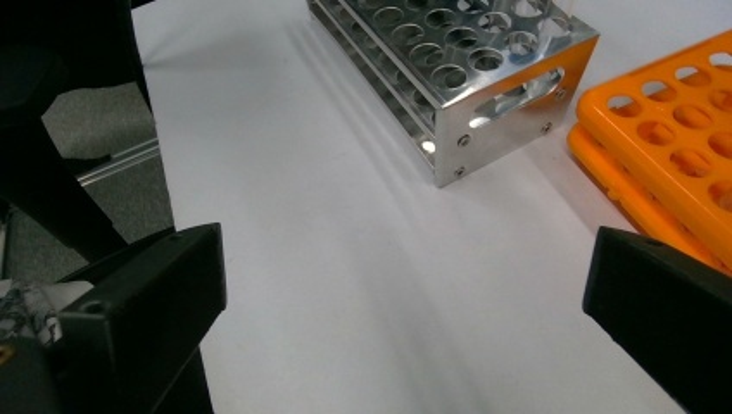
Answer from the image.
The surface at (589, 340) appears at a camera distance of 0.193m.
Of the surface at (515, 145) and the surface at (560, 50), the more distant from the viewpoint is the surface at (515, 145).
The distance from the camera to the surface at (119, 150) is 1.271m.
